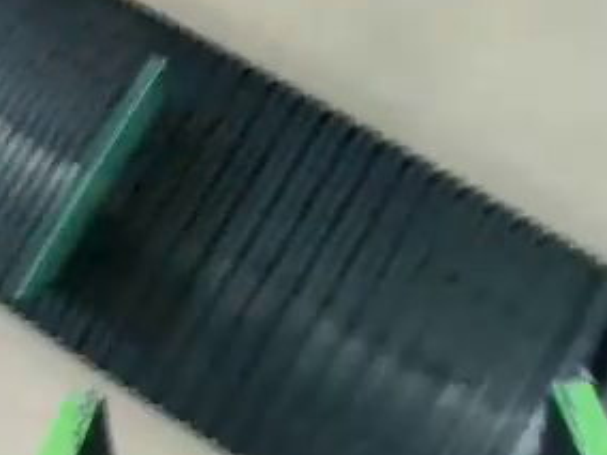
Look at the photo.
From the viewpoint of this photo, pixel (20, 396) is 39.4 centimetres away.
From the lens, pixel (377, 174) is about 38.4 centimetres away.
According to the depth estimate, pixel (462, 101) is 40.9 centimetres from the camera.
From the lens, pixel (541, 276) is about 36.9 centimetres away.
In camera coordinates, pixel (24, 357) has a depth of 39.8 centimetres.
